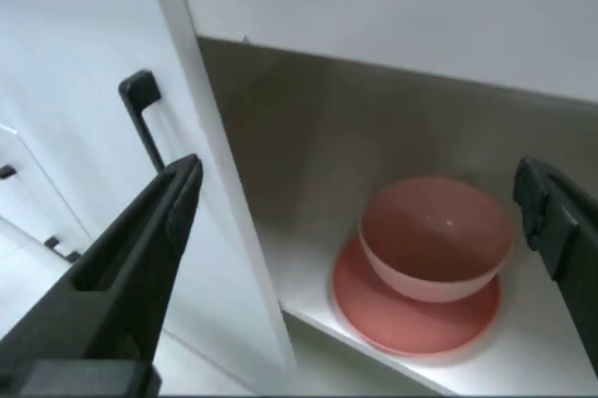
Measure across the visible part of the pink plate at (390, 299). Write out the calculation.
Actual size ≈ 15.0 cm
Opposite edges: (331, 282), (486, 327)
Size in the image = √((486 − 331)² + (327 − 282)²) = 161 px
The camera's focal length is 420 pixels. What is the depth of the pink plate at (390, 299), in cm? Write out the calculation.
Distance from the camera = focal length × actual size ÷ size in the image = 420 × 15.0 ÷ 161 = 39.1 cm
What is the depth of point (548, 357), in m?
0.359
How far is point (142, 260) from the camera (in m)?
0.086
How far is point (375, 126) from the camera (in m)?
0.634
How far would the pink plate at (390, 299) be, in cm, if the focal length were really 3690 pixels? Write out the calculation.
Distance from the camera = focal length × actual size ÷ size in the image = 3690 × 15.0 ÷ 161 = 343.8 cm
